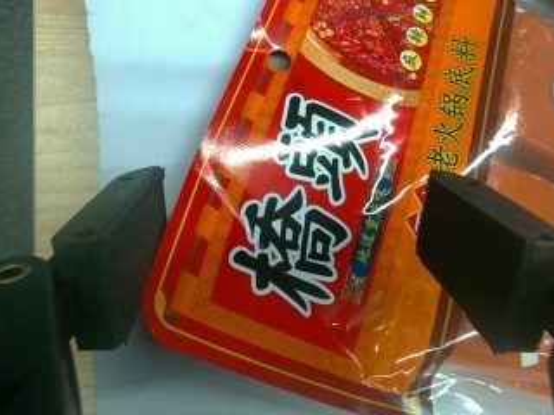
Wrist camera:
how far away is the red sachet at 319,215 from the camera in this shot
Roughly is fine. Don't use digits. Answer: Eleven centimetres
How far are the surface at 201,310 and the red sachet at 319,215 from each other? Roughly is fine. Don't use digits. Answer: Four centimetres
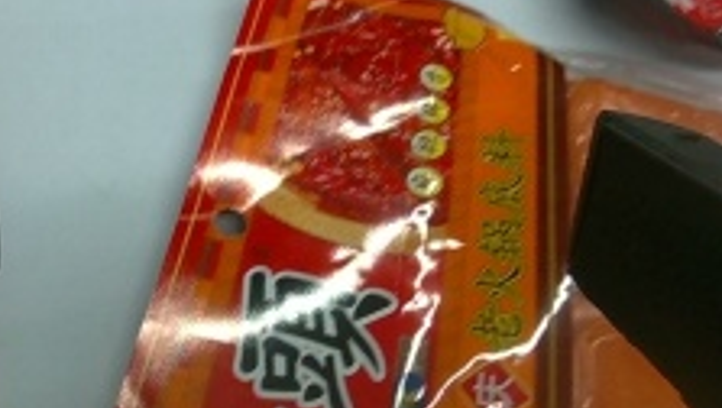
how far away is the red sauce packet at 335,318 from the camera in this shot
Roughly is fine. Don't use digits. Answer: Sixteen centimetres
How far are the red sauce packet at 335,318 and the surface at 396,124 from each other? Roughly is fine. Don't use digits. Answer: Six centimetres
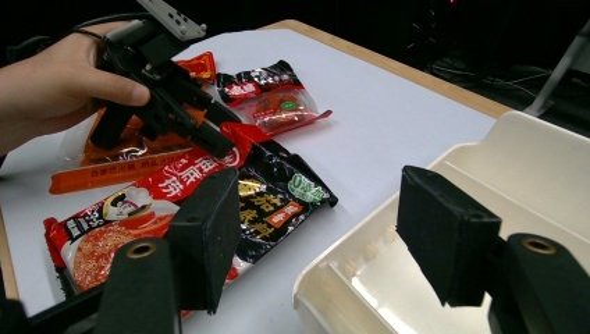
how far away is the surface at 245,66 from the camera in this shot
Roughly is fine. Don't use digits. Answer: Fifty centimetres
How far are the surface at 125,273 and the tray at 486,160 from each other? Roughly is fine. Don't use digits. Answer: Thirty centimetres
